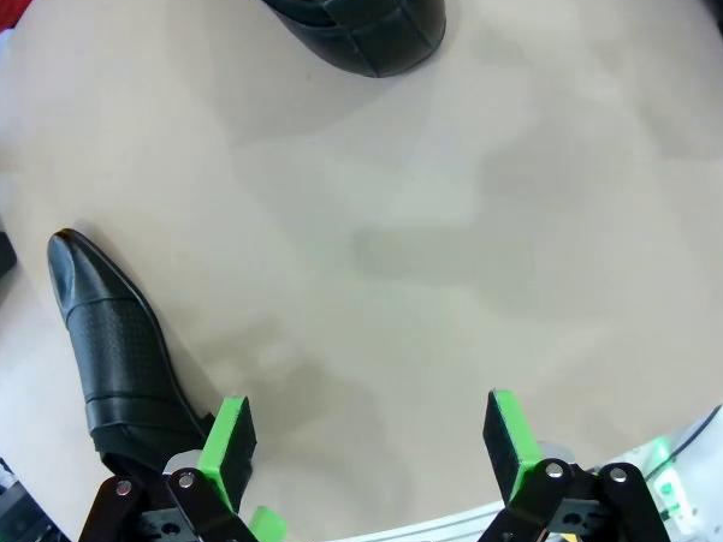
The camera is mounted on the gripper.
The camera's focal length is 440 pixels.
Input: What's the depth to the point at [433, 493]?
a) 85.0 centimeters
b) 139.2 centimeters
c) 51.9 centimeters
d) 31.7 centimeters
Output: d
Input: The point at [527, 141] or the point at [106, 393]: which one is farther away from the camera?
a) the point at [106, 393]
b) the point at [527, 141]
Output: a
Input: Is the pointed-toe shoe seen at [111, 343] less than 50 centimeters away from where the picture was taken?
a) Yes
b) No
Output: a
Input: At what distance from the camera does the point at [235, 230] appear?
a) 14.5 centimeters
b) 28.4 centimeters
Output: b
